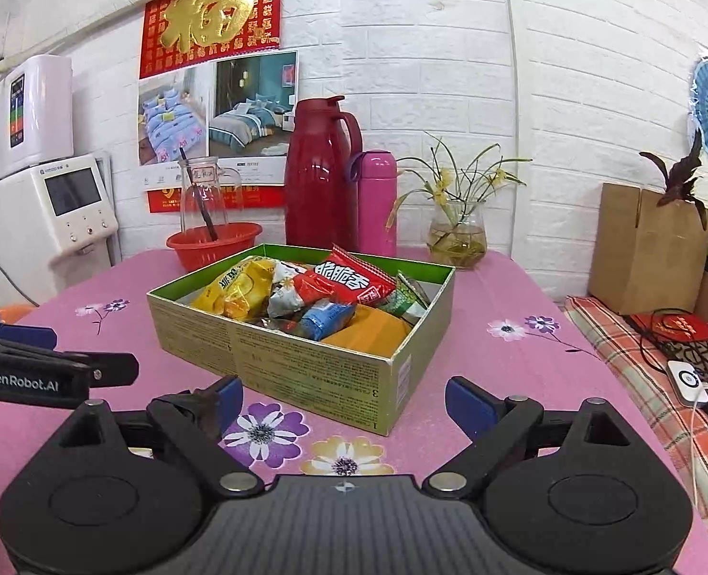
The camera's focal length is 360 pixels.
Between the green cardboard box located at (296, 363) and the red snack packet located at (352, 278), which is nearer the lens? the green cardboard box
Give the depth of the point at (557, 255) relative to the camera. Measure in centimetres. about 69.6 centimetres
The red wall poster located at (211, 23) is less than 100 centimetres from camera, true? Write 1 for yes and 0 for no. 1
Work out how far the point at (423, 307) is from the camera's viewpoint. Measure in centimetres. about 32.3 centimetres
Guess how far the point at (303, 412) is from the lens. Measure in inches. about 11.0 inches
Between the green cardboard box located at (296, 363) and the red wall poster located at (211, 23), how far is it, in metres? about 0.767 metres
